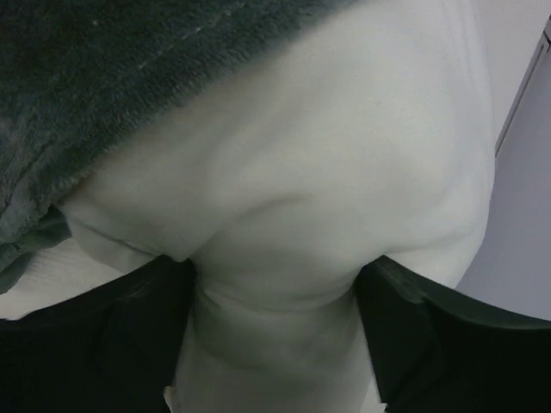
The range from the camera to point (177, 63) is 8.7 centimeters.
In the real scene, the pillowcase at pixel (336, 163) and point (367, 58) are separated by 3.2 centimeters, point to point.
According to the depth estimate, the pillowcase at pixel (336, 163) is 9.9 centimeters from the camera.
